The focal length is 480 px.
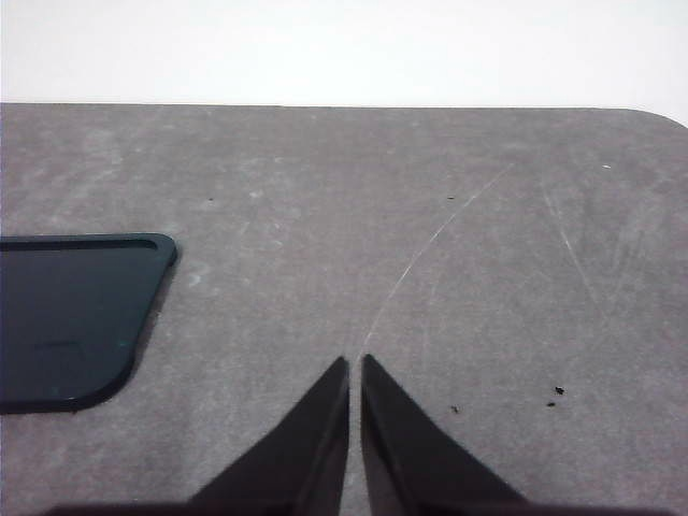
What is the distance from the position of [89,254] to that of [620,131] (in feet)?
2.10

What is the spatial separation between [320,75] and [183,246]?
0.39 metres

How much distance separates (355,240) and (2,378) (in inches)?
9.67

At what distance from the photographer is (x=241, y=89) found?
67.4cm

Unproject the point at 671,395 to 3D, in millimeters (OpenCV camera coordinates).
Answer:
(177, 77, 269)

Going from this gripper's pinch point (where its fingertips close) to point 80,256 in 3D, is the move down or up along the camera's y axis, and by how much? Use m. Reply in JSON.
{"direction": "up", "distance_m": 0.030}

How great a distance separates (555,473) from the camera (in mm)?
228

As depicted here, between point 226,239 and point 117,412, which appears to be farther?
point 226,239

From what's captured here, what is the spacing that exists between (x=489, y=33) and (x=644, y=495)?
589mm

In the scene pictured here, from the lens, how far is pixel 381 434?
8.8 centimetres

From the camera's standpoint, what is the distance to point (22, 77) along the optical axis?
2.125 ft

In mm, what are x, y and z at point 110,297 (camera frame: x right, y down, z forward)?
(-158, 27, 318)

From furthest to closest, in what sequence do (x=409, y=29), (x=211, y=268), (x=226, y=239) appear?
(x=409, y=29)
(x=226, y=239)
(x=211, y=268)

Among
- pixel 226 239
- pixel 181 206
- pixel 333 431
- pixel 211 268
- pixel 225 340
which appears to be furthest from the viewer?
pixel 181 206

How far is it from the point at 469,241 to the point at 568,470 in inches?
8.07

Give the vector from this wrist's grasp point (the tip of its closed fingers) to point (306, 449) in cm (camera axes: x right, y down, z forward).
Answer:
(-0.8, 0.2, -4.3)

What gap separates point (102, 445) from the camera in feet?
0.76

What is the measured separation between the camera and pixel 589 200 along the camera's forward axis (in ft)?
1.54

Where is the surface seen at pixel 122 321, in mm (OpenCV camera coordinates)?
(-141, 40, 298)

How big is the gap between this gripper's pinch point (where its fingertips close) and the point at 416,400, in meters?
0.15

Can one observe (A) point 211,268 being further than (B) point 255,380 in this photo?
Yes

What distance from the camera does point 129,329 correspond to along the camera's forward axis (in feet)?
0.95

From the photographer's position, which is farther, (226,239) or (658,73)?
(658,73)

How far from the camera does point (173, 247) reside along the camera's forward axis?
36.2cm

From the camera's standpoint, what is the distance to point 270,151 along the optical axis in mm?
549

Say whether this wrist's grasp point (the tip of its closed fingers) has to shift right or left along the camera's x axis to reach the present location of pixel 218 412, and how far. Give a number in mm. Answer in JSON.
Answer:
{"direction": "left", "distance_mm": 70}

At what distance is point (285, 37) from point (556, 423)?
57.0 cm
